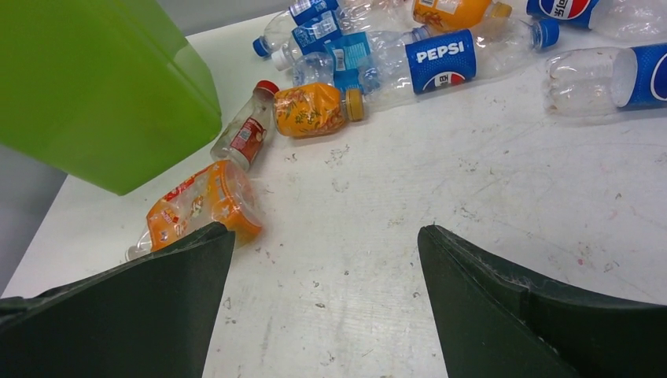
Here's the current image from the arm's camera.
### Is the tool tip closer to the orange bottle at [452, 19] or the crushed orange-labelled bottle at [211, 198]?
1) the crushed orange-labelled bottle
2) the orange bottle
1

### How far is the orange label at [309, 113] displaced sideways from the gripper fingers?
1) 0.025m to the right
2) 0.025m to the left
2

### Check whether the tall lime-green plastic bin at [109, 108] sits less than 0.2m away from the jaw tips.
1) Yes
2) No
2

